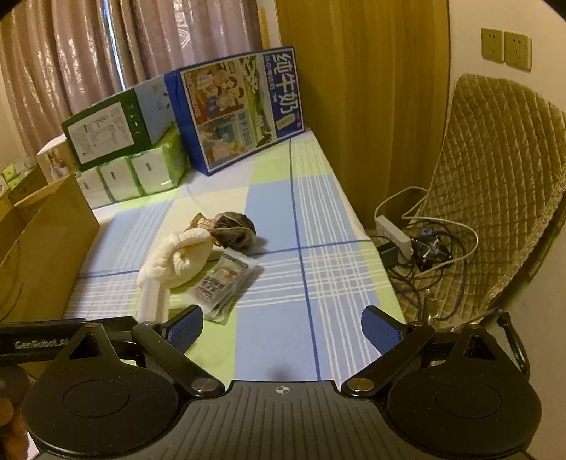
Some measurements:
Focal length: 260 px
Between the spot at pixel x=369, y=300 and the green-white carton @ x=114, y=130, what's closest to the camera? Answer in JSON. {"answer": "spot at pixel x=369, y=300"}
does the blue milk carton @ x=244, y=106 exceed 380 mm in distance from the camera
Answer in JSON. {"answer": true}
distance from camera to the glove @ x=173, y=261, in millimetres? Roughly is fine. Answer in JSON. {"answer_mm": 283}
Measure the quilted chair @ x=495, y=197 to the blue milk carton @ x=244, y=106, straight line. (Unit: millimetres) Roughly is fine. Answer in JSON. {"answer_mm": 594}
Q: distance between the glove @ x=173, y=261 and the green-white carton @ x=114, y=130, in millimetres? Roughly is fine. Answer in JSON. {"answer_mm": 332}
As seen in the photo, which lies farther from the camera: the spot at pixel x=83, y=108 or the spot at pixel x=502, y=203? Answer in JSON. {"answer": "spot at pixel x=83, y=108"}
Tell me how far into the scene the spot at pixel x=132, y=91 sits, measured from the camera. (Unit: millimetres) Roughly is fine. Answer in JSON. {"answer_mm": 357}
Which is farther out, the spot at pixel x=194, y=149 or the spot at pixel x=203, y=209? Answer in JSON. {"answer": "spot at pixel x=194, y=149"}
